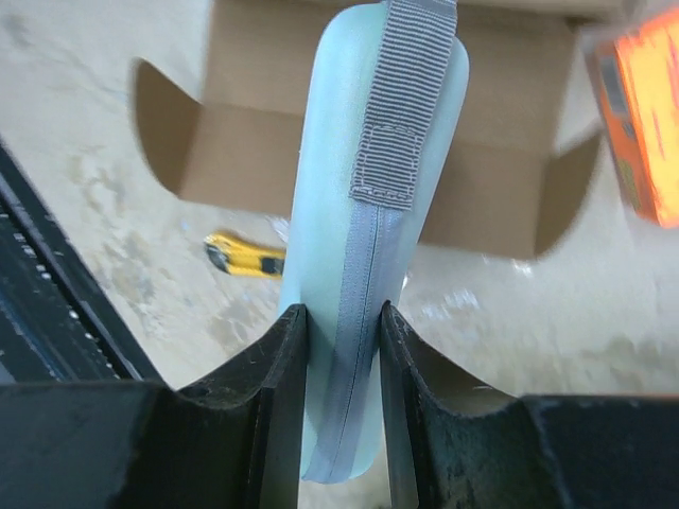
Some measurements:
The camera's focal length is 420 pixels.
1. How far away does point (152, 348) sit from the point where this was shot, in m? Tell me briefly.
Depth: 0.382 m.
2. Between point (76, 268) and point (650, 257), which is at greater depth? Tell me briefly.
Point (76, 268) is further.
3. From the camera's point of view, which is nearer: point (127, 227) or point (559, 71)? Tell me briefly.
Point (559, 71) is closest.
